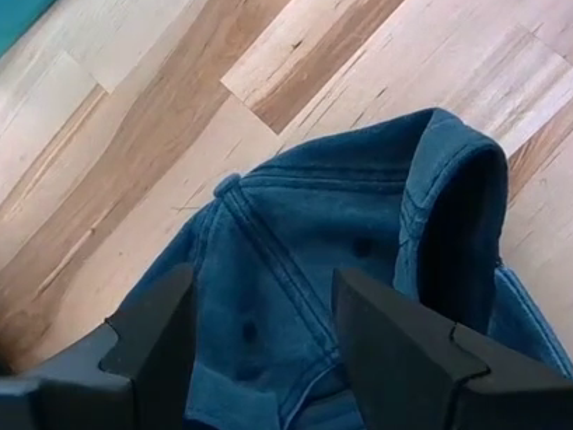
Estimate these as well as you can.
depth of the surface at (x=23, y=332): 26.1 cm.
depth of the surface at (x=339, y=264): 22.5 cm.
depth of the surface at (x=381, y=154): 21.7 cm.
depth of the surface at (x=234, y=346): 22.5 cm.
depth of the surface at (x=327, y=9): 24.1 cm.
